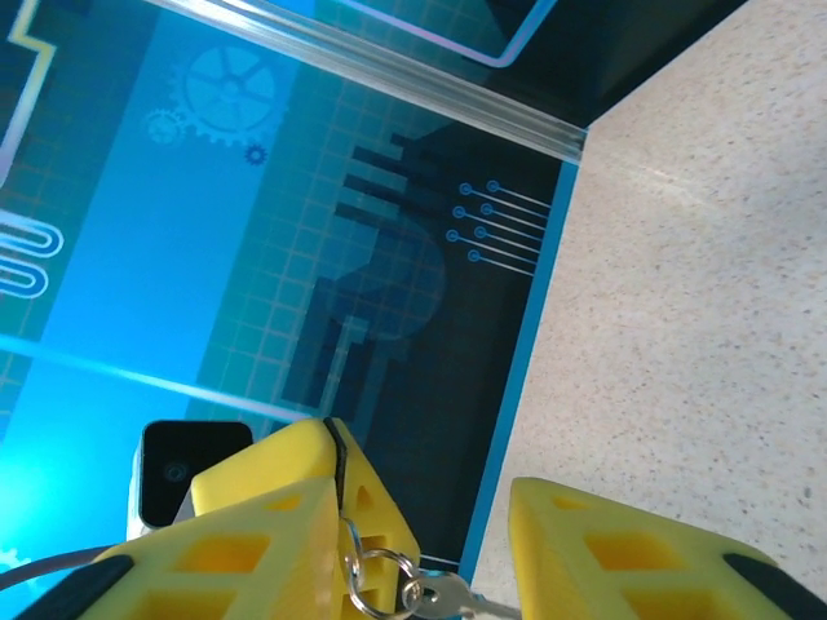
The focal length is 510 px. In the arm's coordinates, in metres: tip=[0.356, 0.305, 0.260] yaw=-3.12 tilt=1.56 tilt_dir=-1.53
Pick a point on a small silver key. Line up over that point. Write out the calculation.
Small silver key: pixel (441, 593)
Going straight down, the gripper lands: right of the image
Offset right in the image ≈ -0.044 m
Offset up in the image ≈ 0.014 m
Image right, in the arm's axes = (cos(yaw), sin(yaw)) = (cos(-3.12), sin(-3.12)) = (-1.000, -0.022)
Image up, in the arm's axes = (-sin(yaw), cos(yaw)) = (0.022, -1.000)
Move = offset right · image right + offset up · image up = -0.044 · (-1.000, -0.022) + 0.014 · (0.022, -1.000) = (0.044, -0.013) m
Goal = tip + move = (0.356, 0.305) + (0.044, -0.013) = (0.400, 0.292) m
Distance to move = √(0.044² + (-0.013)²) = 0.046 m
Lined up before the move (within 0.02 m)? 0.046 ≥ 0.02, so no
